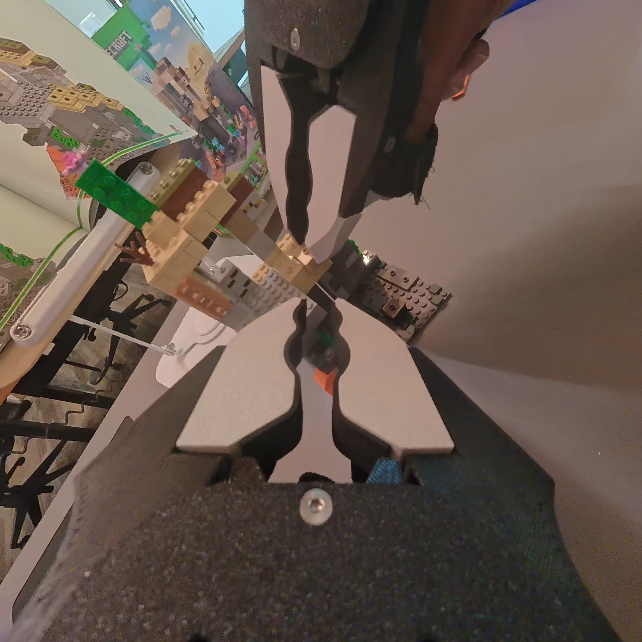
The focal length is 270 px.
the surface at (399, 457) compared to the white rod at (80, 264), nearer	The surface at (399, 457)
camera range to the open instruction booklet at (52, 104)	23.0cm
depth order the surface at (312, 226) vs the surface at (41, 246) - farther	The surface at (41, 246)
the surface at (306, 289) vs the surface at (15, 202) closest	The surface at (306, 289)
